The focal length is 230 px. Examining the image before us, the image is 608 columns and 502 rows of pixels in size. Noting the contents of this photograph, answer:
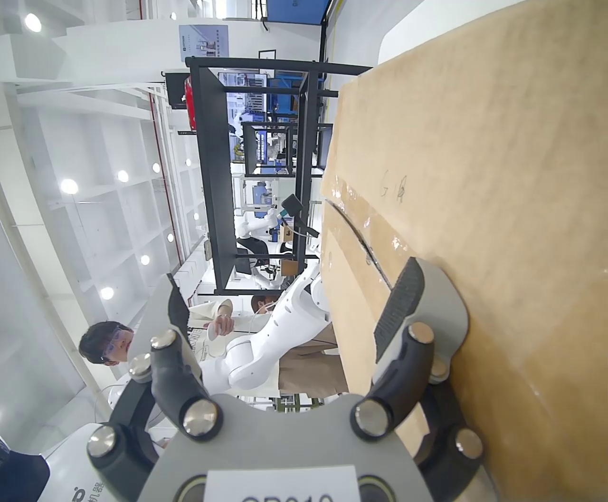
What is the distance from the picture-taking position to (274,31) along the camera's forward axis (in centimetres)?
290.7

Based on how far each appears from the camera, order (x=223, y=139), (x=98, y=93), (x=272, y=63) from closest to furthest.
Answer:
1. (x=272, y=63)
2. (x=223, y=139)
3. (x=98, y=93)

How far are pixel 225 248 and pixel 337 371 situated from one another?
661 millimetres

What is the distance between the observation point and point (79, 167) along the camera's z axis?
3806mm

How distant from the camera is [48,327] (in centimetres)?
325.1

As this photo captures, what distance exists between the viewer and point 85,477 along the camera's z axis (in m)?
0.327

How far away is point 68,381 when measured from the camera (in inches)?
137.26

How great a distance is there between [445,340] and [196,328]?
1103mm

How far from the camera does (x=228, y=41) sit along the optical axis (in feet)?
9.545

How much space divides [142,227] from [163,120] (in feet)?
8.052

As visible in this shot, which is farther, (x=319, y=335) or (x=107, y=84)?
(x=107, y=84)

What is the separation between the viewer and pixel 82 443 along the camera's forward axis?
38.4 centimetres

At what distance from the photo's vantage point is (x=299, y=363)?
3.071 ft

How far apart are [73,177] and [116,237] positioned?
1349 mm

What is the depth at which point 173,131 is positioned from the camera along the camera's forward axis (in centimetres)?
512.4

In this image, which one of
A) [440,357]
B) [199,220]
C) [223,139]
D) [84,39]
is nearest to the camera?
[440,357]

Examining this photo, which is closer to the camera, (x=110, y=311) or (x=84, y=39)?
(x=84, y=39)

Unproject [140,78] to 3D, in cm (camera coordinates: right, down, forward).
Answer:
(-227.7, -253.3, 308.4)

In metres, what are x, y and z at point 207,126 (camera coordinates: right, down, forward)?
(-0.275, -0.380, 0.676)

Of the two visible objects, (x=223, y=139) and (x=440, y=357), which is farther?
(x=223, y=139)

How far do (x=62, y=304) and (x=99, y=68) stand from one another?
3574 millimetres

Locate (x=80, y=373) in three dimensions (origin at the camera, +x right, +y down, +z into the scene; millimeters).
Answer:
(-3591, 1969, 3609)

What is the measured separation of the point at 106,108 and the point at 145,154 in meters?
1.254
